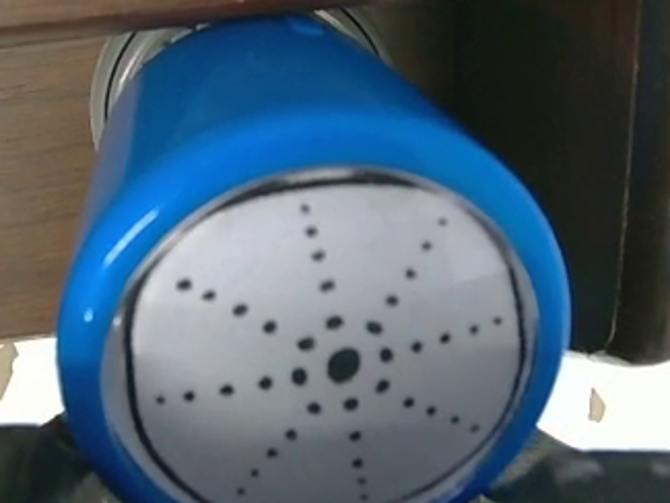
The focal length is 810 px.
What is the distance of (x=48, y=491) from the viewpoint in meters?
0.034

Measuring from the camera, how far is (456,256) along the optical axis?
1.61 inches

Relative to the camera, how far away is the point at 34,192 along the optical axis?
9.9 centimetres

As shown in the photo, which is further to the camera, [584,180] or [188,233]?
[584,180]

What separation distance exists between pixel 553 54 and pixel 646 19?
1.4cm

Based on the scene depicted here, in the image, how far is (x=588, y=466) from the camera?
35 millimetres

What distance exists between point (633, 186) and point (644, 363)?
0.061 ft

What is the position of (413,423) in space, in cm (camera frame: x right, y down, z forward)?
(0.4, 0.9, 4.3)

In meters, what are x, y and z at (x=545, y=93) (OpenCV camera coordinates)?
(0.020, -0.015, 0.075)

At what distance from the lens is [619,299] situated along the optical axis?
7.1 cm

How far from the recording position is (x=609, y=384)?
0.239 metres

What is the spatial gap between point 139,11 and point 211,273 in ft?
0.082

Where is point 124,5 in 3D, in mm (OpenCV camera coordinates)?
(-14, -17, 54)

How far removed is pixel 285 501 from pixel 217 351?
0.010 meters

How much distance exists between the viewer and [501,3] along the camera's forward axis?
0.082 metres

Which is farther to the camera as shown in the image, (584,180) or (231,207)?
(584,180)

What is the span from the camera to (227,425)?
0.042 metres

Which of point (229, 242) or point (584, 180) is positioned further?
point (584, 180)

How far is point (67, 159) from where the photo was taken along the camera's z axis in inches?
3.84

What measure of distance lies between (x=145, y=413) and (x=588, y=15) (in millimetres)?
46
